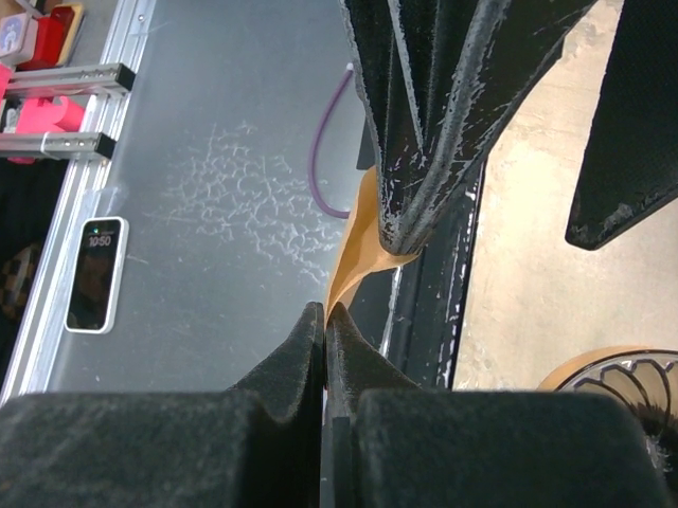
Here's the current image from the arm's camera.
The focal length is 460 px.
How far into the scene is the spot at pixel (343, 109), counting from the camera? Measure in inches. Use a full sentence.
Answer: The spot at pixel (343, 109) sits 20.5 inches from the camera.
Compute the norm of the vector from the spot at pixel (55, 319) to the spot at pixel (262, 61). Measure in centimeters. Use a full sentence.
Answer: The segment joining the spot at pixel (55, 319) and the spot at pixel (262, 61) has a length of 44.3 centimeters.
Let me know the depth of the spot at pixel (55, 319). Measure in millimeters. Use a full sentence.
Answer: The range from the camera to the spot at pixel (55, 319) is 616 millimeters.
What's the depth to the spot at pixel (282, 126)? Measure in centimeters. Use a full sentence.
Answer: The spot at pixel (282, 126) is at a depth of 54.8 centimeters.
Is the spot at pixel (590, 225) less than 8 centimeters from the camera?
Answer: no
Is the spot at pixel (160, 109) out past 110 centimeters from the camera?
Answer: no
